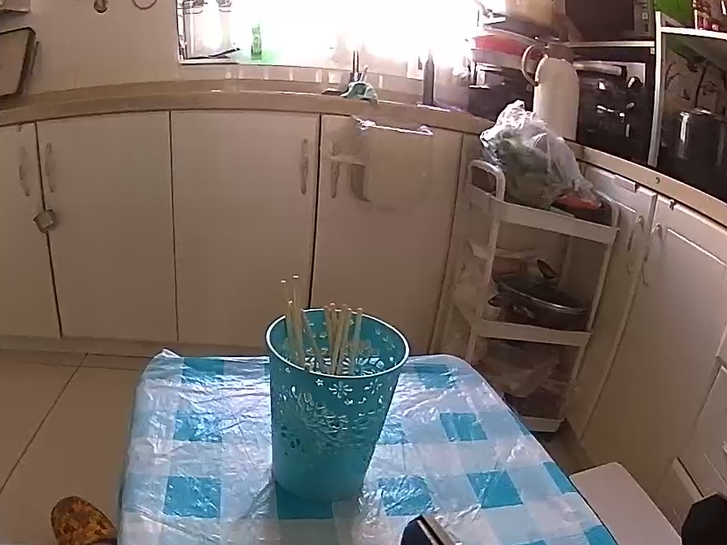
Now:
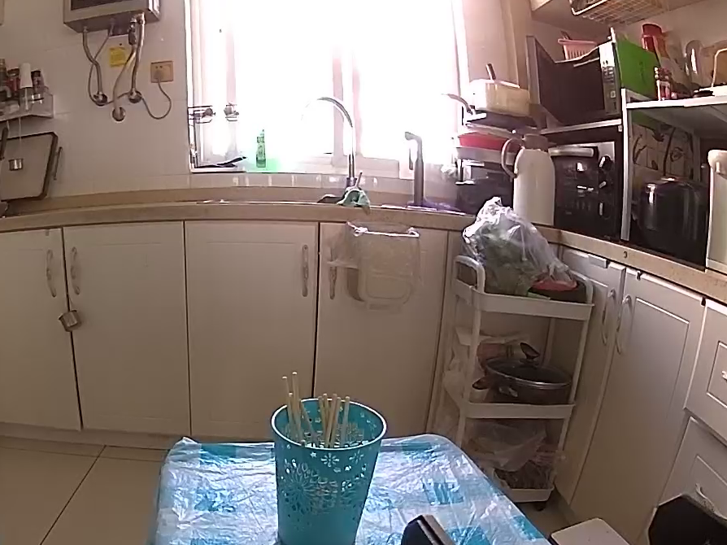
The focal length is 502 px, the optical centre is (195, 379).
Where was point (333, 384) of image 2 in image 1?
[338, 292]
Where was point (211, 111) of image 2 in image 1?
[202, 1]
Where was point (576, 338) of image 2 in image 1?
[597, 262]
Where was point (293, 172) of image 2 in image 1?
[291, 66]
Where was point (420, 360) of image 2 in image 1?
[427, 270]
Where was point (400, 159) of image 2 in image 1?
[408, 60]
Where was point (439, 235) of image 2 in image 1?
[453, 136]
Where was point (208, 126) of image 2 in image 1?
[199, 17]
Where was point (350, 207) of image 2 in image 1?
[356, 99]
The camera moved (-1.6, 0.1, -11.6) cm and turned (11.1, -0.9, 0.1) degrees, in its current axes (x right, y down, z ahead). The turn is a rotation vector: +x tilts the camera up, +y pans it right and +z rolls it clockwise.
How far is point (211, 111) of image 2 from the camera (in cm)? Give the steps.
Same point in image 1: (202, 1)
Lens distortion: too large to triangulate
Depth by eye: about 170.4 cm
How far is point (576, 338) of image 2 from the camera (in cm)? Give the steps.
Same point in image 1: (597, 262)
Lens distortion: too large to triangulate
Depth by eye: about 105.0 cm
